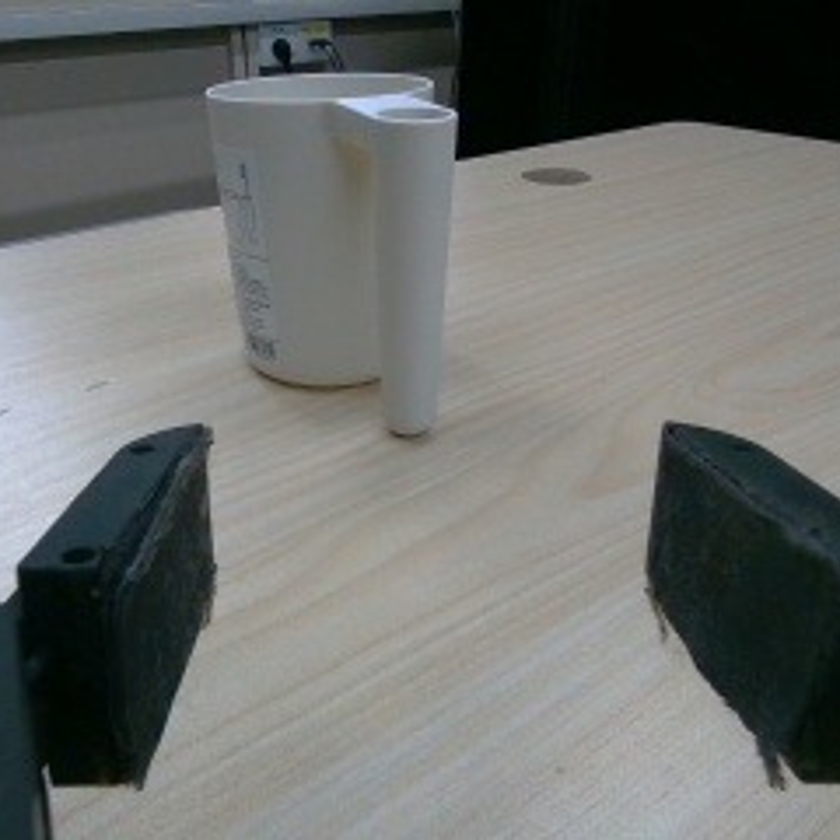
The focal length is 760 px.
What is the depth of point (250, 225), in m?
0.245
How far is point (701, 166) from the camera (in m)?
0.551
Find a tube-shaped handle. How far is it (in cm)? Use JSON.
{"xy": [414, 267], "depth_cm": 20.8}
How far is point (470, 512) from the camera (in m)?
0.209
